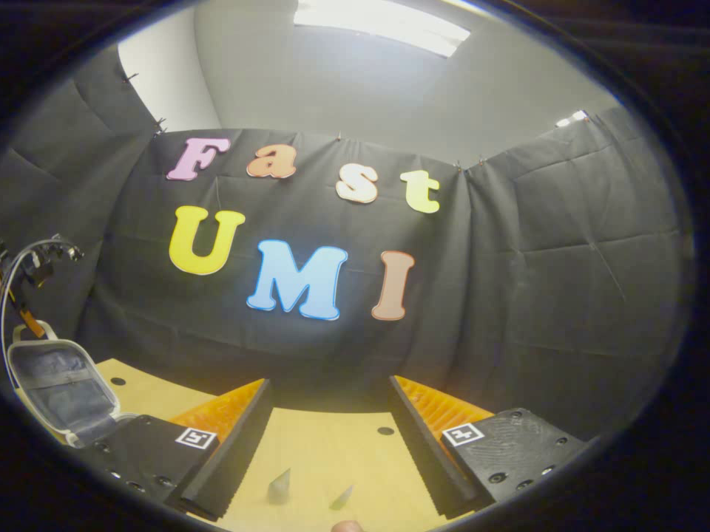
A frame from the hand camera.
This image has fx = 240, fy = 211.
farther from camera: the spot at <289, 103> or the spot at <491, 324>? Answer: the spot at <289, 103>
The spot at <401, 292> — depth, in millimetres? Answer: about 841 mm
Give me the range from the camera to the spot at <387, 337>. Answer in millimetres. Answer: about 801 mm
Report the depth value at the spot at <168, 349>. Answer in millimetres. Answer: about 610 mm
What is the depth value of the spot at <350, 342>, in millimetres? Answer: about 770 mm
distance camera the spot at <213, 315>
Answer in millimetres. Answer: about 687 mm
